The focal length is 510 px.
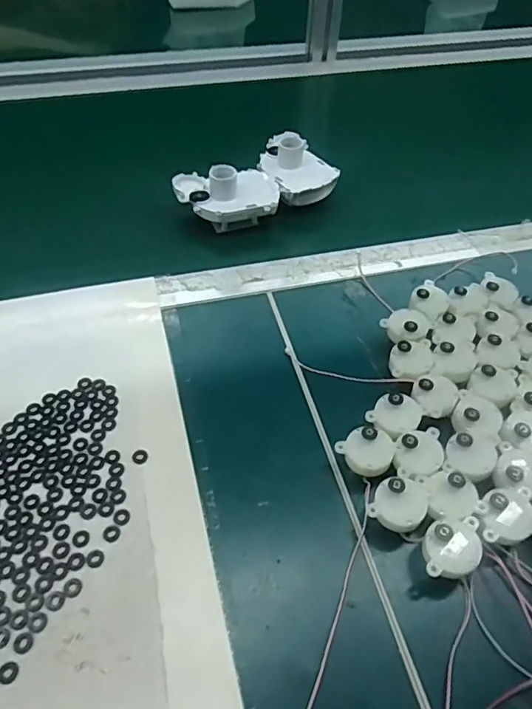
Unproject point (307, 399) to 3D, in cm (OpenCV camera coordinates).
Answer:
(3.2, 3.5, 39.5)

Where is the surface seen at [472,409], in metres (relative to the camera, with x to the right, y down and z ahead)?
(0.143, 0.038, 0.352)

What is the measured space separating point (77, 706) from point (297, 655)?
12.0 cm

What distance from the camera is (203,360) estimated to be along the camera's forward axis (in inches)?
16.34

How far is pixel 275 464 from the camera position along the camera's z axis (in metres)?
0.360

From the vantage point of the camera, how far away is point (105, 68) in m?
0.781

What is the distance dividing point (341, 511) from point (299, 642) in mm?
83

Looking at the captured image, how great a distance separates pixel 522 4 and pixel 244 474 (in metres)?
1.219

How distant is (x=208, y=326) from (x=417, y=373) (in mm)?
178

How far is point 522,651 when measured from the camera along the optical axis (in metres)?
0.296

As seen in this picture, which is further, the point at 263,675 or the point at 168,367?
the point at 168,367

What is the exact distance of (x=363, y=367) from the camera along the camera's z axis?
41.5 cm

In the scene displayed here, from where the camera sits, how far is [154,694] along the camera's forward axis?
0.891 ft

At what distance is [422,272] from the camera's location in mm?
486

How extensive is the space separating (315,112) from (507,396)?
0.651 meters

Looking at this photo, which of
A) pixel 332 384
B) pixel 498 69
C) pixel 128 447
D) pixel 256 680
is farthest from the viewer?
pixel 498 69

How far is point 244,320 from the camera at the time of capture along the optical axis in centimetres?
44.6

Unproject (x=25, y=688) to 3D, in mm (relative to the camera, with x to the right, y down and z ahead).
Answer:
(-128, 178, 271)

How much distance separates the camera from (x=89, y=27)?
1.098 m

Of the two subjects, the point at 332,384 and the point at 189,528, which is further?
the point at 332,384

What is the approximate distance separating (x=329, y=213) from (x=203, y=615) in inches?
28.20

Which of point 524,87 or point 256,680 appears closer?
point 256,680

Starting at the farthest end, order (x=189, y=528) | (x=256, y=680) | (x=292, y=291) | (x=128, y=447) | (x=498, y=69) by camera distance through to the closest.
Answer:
(x=498, y=69), (x=292, y=291), (x=128, y=447), (x=189, y=528), (x=256, y=680)
